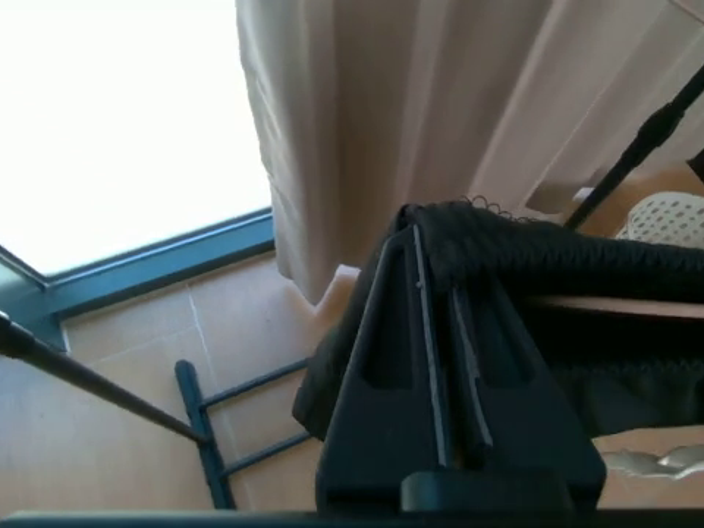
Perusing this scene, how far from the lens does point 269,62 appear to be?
587 millimetres

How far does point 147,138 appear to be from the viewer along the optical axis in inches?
39.61

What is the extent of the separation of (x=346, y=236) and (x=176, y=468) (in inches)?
25.40

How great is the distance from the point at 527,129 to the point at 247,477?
0.98 m

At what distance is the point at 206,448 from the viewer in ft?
3.60

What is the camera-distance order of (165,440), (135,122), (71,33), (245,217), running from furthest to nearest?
(245,217) → (165,440) → (135,122) → (71,33)

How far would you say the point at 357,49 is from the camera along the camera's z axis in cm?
66.7

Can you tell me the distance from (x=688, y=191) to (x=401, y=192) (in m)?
1.04

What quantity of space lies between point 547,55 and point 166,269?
1.01m

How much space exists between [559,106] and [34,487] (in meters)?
1.35

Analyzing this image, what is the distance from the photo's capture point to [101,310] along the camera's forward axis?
1.27m

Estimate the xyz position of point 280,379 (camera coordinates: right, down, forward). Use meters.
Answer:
(-0.171, 0.281, 1.194)

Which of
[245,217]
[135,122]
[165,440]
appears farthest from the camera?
[245,217]

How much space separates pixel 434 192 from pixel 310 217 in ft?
1.09

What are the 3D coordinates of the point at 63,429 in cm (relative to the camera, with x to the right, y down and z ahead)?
(-64.6, 37.3, 113.9)

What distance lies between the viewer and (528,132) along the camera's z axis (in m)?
0.99

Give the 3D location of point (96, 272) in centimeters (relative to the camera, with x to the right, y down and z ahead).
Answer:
(-64.4, 2.0, 127.5)

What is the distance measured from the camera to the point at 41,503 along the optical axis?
1067 mm

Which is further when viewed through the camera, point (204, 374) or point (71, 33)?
point (204, 374)

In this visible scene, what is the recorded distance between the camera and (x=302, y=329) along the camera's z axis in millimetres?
1253

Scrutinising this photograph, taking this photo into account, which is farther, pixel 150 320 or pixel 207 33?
pixel 150 320

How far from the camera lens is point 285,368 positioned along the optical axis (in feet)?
3.92
